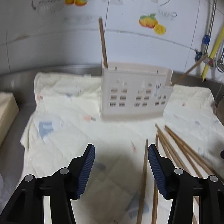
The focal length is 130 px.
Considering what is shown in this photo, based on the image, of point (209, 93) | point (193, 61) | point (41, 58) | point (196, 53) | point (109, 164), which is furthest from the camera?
point (209, 93)

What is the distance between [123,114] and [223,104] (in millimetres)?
421

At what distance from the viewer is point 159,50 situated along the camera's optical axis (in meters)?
0.371

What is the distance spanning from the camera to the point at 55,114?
319mm

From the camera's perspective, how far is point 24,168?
0.193 metres

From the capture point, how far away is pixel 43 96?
343 millimetres

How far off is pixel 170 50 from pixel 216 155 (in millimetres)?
378

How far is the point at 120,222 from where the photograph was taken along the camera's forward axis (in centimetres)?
14.1

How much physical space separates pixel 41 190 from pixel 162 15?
478 millimetres

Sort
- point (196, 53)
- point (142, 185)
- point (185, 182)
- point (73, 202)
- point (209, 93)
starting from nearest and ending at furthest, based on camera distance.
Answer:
point (185, 182)
point (73, 202)
point (142, 185)
point (196, 53)
point (209, 93)

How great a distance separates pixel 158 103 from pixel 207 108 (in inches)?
12.85

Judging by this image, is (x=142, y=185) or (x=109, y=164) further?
(x=109, y=164)

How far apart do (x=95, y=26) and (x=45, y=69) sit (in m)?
0.193

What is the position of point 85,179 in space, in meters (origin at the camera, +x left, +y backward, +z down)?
(0.020, -0.081, 0.049)

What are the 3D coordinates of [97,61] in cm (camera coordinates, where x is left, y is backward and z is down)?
(4.7, -37.0, -15.9)

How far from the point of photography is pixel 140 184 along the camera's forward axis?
200mm

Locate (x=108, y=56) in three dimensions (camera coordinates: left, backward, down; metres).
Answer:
(0.013, -0.365, -0.174)

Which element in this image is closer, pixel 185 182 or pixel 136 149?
pixel 185 182

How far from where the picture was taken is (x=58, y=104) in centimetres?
34.8

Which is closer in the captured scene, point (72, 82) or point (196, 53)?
point (72, 82)

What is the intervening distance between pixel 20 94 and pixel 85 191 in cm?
37.3

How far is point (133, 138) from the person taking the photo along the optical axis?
29.4cm

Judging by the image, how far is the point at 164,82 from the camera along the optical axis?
0.926ft
